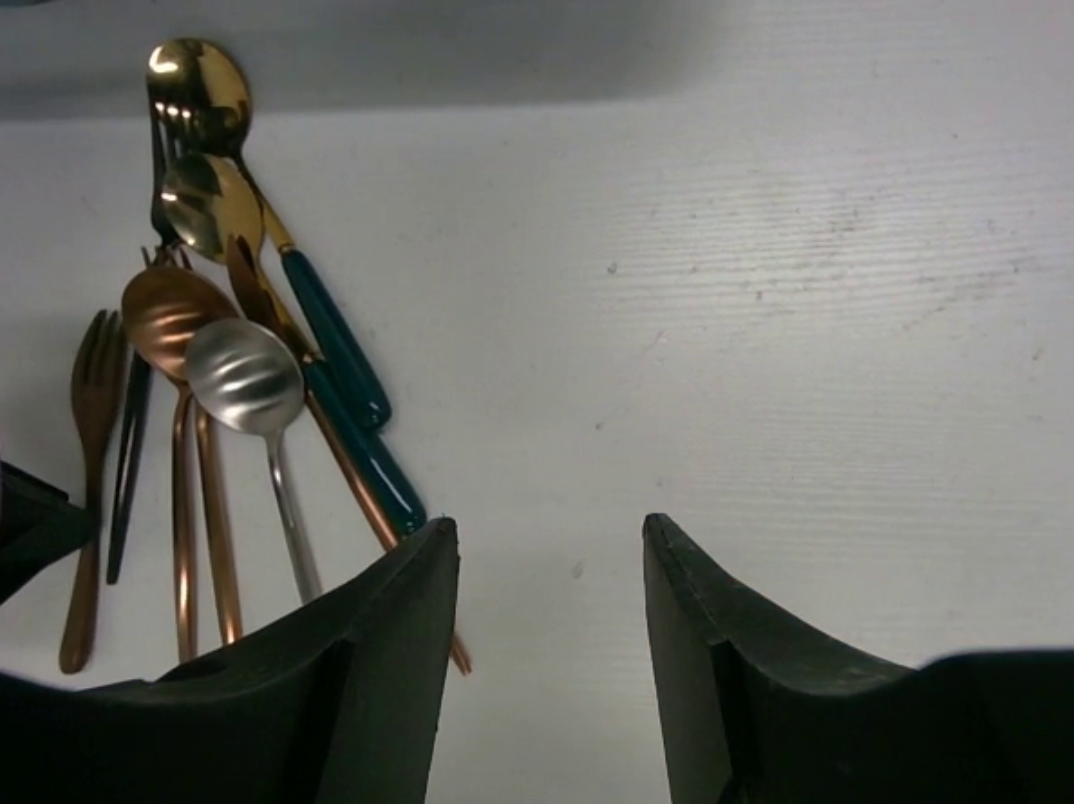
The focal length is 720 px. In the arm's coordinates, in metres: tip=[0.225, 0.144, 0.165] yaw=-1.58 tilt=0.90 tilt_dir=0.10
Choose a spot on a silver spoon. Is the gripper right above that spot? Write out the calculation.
Silver spoon: pixel (243, 374)
Going straight down, the gripper lands at: (614, 491)
Gap right in the picture ≈ -0.147 m
Gap up in the picture ≈ 0.050 m
Picture right, in the arm's axes = (cos(yaw), sin(yaw)) = (cos(-1.58), sin(-1.58)) = (-0.009, -1.000)
Picture up, in the arm's axes = (-sin(yaw), cos(yaw)) = (1.000, -0.009)
Move = gap right * picture right + gap up * picture up = -0.147 * (-0.009, -1.000) + 0.050 * (1.000, -0.009) = (0.051, 0.147) m
Goal = tip + move = (0.225, 0.144) + (0.051, 0.147) = (0.276, 0.291) m
Distance to move = sqrt(0.051^2 + 0.147^2) = 0.156 m
Lined up (within 0.02 m)? 0.156 >= 0.02, so no
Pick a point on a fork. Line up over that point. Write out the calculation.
Fork: pixel (94, 389)
Going straight down, the gripper lands at: (614, 491)
Gap right in the picture ≈ -0.227 m
Gap up in the picture ≈ 0.048 m
Picture right, in the arm's axes = (cos(yaw), sin(yaw)) = (cos(-1.58), sin(-1.58)) = (-0.009, -1.000)
Picture up, in the arm's axes = (-sin(yaw), cos(yaw)) = (1.000, -0.009)
Move = gap right * picture right + gap up * picture up = -0.227 * (-0.009, -1.000) + 0.048 * (1.000, -0.009) = (0.050, 0.227) m
Goal = tip + move = (0.225, 0.144) + (0.050, 0.227) = (0.275, 0.371) m
Distance to move = sqrt(0.050^2 + 0.227^2) = 0.232 m
Lined up already (within 0.02 m)? 0.232 >= 0.02, so no
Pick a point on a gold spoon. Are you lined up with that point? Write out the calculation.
Gold spoon: pixel (170, 302)
Going straight down, the gripper lands at: (614, 491)
Gap right in the picture ≈ -0.176 m
Gap up in the picture ≈ 0.079 m
Picture right, in the arm's axes = (cos(yaw), sin(yaw)) = (cos(-1.58), sin(-1.58)) = (-0.009, -1.000)
Picture up, in the arm's axes = (-sin(yaw), cos(yaw)) = (1.000, -0.009)
Move = gap right * picture right + gap up * picture up = -0.176 * (-0.009, -1.000) + 0.079 * (1.000, -0.009) = (0.081, 0.175) m
Goal = tip + move = (0.225, 0.144) + (0.081, 0.175) = (0.306, 0.319) m
Distance to move = sqrt(0.081^2 + 0.175^2) = 0.193 m
Lined up (within 0.02 m)? 0.193 >= 0.02, so no
